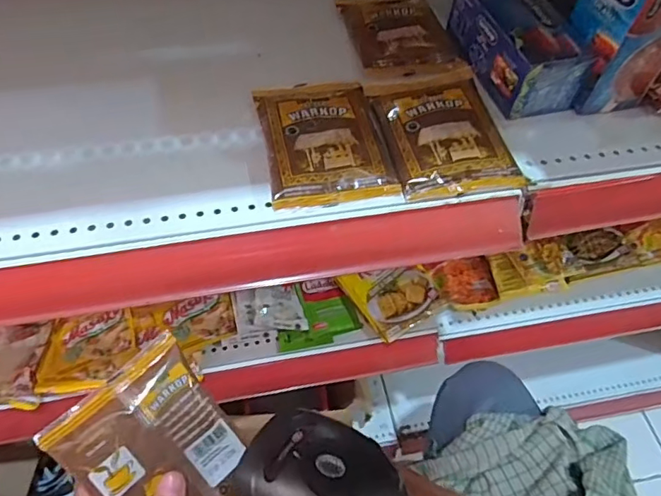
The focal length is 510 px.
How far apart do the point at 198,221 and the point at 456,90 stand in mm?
240

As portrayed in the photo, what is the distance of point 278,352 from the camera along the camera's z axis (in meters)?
0.599

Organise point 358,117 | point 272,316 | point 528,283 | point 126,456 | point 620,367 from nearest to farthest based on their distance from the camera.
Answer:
point 126,456
point 358,117
point 272,316
point 528,283
point 620,367

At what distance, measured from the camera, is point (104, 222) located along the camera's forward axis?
1.169ft

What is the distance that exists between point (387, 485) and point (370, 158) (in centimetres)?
22.4

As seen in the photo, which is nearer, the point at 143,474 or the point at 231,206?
the point at 143,474

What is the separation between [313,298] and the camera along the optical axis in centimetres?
62.7

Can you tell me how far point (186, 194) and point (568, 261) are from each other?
525mm

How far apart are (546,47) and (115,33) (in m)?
0.441

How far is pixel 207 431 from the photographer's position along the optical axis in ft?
1.136

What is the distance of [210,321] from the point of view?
0.589 m

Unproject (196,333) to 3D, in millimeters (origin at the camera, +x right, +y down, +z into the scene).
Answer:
(-151, 95, 574)

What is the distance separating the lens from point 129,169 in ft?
1.244

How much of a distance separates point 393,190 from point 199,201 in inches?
5.68

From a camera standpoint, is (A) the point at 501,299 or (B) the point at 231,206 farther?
(A) the point at 501,299

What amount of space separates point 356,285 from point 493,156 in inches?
10.78

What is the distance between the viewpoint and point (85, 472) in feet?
1.019

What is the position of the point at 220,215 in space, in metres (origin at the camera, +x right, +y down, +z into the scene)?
(-0.080, -0.024, 0.367)

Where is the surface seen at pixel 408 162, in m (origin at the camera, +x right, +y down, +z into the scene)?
(0.059, -0.066, 0.390)

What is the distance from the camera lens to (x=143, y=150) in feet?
1.290

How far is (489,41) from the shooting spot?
0.426 m

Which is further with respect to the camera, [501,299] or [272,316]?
[501,299]

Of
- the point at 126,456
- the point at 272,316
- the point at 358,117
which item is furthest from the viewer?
the point at 272,316
